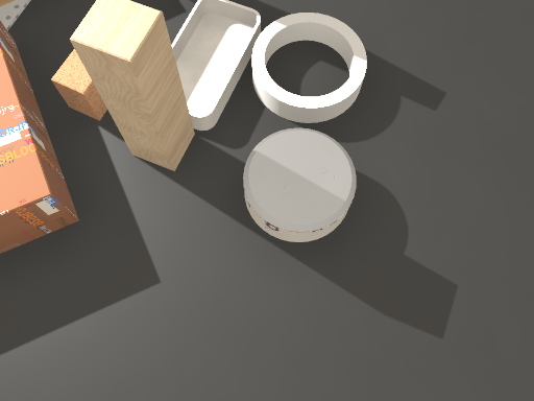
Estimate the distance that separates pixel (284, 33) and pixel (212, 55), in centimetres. 6.7 centimeters
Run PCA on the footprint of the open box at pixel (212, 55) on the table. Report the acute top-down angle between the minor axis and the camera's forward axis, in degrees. 67°
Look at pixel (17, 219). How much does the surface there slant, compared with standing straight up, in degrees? 0°
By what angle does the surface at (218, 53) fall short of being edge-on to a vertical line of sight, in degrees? 90°
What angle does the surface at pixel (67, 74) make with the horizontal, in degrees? 0°
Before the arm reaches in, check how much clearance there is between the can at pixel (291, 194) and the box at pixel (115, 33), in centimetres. 5.7 centimeters
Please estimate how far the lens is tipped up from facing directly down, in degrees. 21°
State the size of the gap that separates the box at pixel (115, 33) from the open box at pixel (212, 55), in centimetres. 0.5 centimeters
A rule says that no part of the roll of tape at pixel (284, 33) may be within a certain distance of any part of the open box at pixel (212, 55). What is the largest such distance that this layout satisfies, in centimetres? 0.5 centimeters
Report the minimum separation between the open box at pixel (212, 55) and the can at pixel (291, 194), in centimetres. 5.0 centimeters
